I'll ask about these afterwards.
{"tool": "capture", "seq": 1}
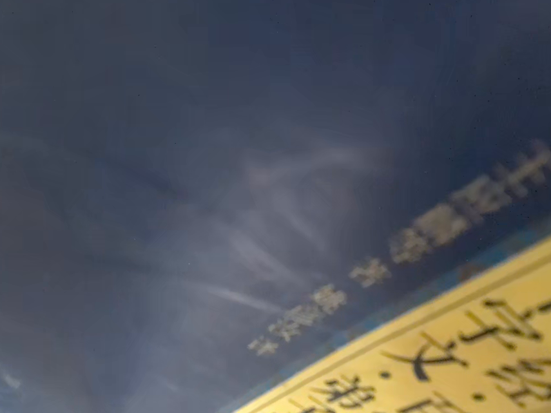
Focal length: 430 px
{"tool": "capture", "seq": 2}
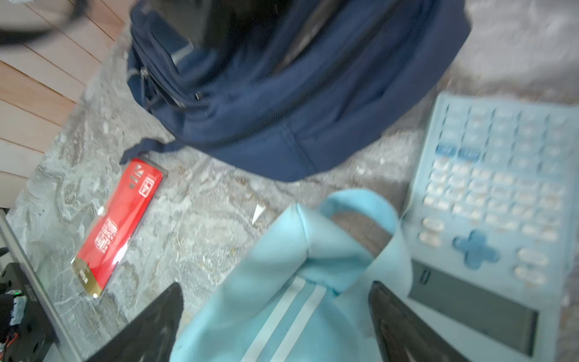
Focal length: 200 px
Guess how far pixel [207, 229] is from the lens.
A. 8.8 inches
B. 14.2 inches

A. 8.8 inches

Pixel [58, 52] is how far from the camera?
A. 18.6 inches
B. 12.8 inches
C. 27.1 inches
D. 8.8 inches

A. 18.6 inches

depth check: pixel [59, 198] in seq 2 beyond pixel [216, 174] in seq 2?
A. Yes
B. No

A. Yes

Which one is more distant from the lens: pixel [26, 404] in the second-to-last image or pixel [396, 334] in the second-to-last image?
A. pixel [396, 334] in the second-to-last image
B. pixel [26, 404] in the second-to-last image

B. pixel [26, 404] in the second-to-last image

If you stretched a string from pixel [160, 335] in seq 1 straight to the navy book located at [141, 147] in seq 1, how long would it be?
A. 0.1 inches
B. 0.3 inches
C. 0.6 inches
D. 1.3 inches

D. 1.3 inches

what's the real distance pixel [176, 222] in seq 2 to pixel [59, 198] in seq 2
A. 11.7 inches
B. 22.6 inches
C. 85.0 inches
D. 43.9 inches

A. 11.7 inches

